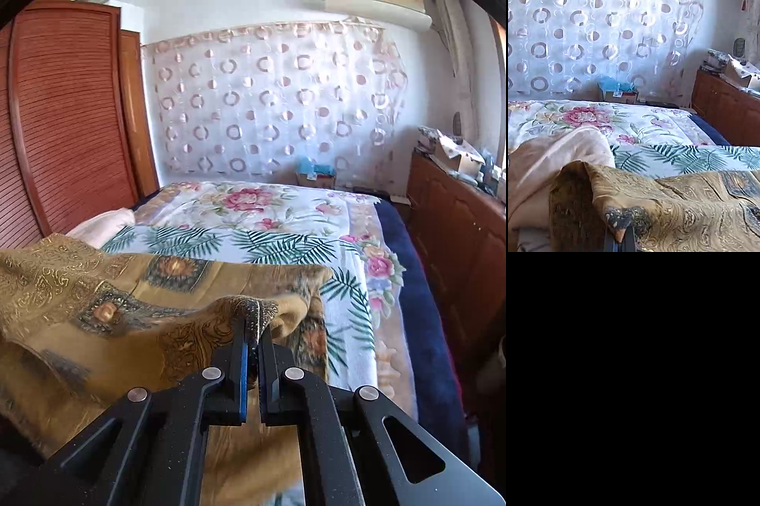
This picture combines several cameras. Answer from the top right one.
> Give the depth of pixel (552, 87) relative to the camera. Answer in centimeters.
192.9 cm
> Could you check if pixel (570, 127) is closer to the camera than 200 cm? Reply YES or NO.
YES
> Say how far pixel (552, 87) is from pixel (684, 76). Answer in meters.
1.243 m
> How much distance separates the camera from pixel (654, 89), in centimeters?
222.2 cm
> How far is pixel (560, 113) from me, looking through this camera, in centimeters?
122.5 cm
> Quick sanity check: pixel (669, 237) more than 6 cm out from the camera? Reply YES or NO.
YES
